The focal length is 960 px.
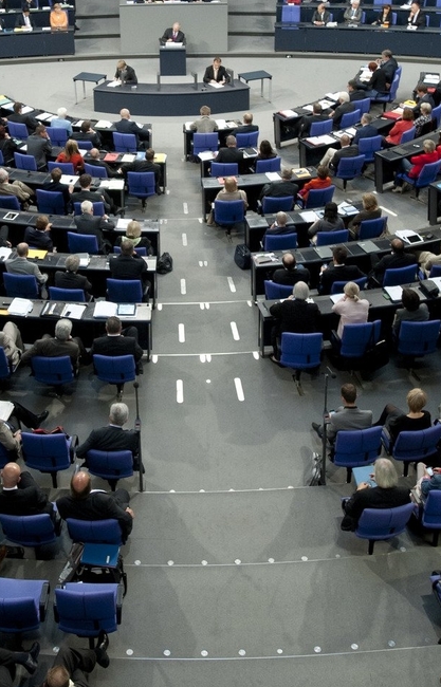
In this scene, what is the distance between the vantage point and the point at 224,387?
10531 millimetres

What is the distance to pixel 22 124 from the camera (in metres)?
16.3

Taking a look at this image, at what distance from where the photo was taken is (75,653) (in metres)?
6.82

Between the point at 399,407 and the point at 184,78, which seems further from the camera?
the point at 184,78

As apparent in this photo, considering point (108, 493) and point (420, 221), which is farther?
point (420, 221)

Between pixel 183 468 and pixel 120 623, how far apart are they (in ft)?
6.68

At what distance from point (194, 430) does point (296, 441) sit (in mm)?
1015

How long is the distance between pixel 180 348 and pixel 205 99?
8.63m

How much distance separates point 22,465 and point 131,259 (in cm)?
321

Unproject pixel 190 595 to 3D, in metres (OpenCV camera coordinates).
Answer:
(-0.25, 1.91, 7.79)

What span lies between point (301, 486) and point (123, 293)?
3.34 m

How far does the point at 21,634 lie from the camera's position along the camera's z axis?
7.36 m

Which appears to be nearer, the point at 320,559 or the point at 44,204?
the point at 320,559

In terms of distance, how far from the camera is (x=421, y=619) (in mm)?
7704

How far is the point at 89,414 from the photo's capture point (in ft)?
33.0

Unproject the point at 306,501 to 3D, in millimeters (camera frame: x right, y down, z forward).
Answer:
(734, 1356, 8836)

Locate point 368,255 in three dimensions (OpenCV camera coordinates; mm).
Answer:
(1758, -1074, 11654)

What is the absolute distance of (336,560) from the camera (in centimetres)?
819

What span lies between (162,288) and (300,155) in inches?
194

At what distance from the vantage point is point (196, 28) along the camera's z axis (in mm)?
21559

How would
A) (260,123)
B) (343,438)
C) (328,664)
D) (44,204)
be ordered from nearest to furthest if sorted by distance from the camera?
1. (328,664)
2. (343,438)
3. (44,204)
4. (260,123)

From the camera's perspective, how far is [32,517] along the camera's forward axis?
7691 mm

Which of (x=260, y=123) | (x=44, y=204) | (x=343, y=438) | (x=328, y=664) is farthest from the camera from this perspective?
(x=260, y=123)
